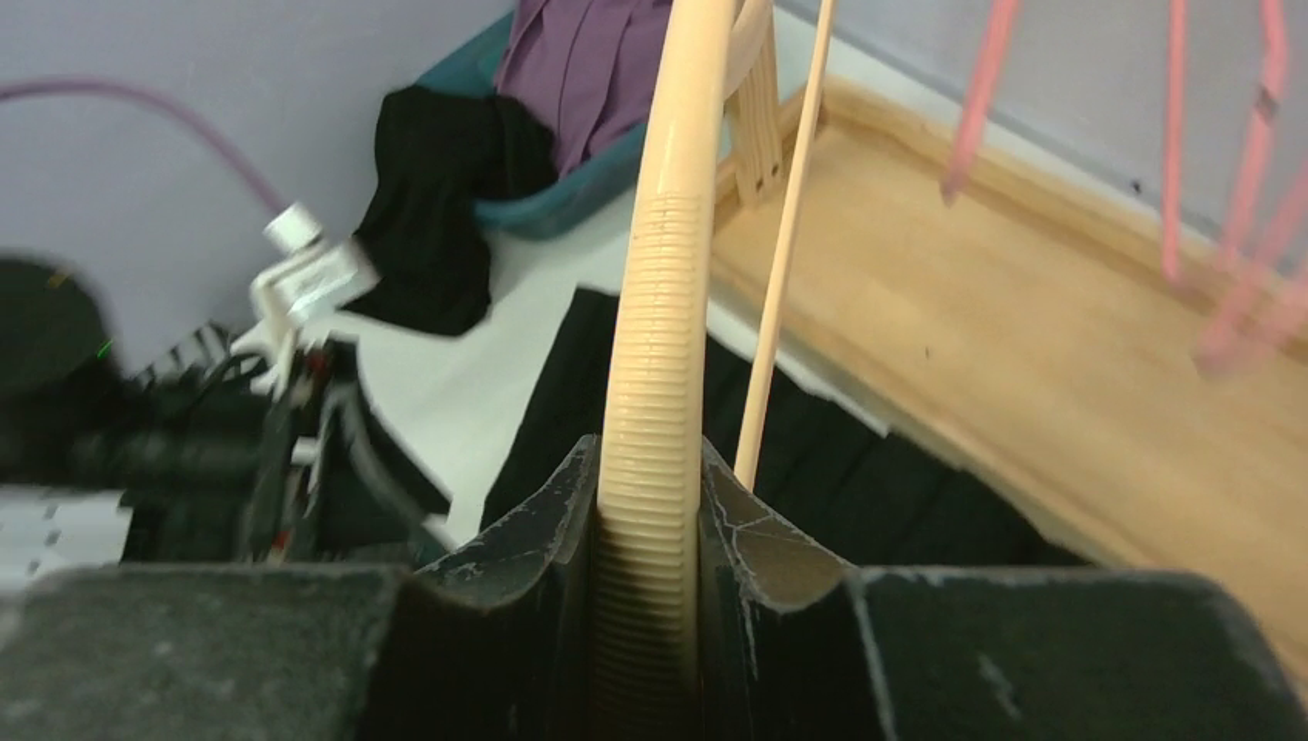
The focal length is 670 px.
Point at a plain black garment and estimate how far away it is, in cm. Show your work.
Pixel: (465, 147)
Edge pixels: (431, 332), (476, 100)
Apparent size = √((476 - 431)² + (332 - 100)²) = 236 px
Actual size ≈ 23.5 cm
Depth = focal length · actual size / apparent size = 670 · 23.5 / 236 = 66.7 cm
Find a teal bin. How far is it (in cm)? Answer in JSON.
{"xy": [537, 216], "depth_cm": 59.6}
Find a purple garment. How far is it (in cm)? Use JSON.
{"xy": [579, 65], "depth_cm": 65.6}
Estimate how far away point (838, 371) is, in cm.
51.4
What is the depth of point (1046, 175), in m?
0.545
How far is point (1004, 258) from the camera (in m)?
0.557
